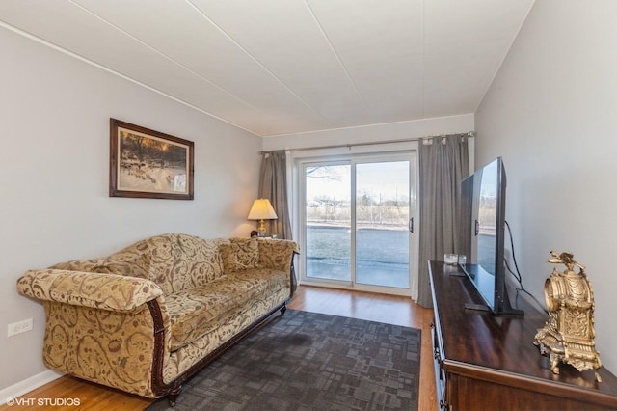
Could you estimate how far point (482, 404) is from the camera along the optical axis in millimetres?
939

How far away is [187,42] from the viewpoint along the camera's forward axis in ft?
6.59

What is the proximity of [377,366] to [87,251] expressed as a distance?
2510 mm

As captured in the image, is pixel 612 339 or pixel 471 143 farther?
pixel 471 143

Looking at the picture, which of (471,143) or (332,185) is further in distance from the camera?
(332,185)

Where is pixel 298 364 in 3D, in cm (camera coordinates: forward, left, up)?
(228, 8, -129)

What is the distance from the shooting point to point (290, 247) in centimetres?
337

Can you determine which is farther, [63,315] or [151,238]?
[151,238]

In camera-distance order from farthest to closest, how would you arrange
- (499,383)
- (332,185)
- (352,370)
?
(332,185) > (352,370) > (499,383)

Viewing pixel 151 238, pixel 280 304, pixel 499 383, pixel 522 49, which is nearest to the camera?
pixel 499 383

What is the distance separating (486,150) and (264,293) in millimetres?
2702

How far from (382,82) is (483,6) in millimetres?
1064

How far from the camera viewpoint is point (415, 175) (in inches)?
152

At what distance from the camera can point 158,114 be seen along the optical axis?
2.88 metres

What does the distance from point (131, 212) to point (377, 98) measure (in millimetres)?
2727

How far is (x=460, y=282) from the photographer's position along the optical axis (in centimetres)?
201

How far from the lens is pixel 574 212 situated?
46.8 inches

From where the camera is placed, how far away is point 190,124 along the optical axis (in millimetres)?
3268

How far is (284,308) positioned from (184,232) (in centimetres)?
146

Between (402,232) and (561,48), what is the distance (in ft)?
9.65

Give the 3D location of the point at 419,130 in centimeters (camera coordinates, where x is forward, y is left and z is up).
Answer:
(377, -150, 100)

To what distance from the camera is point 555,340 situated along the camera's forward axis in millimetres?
928

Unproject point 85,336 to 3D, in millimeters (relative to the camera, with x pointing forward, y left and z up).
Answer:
(1810, 1439, -842)
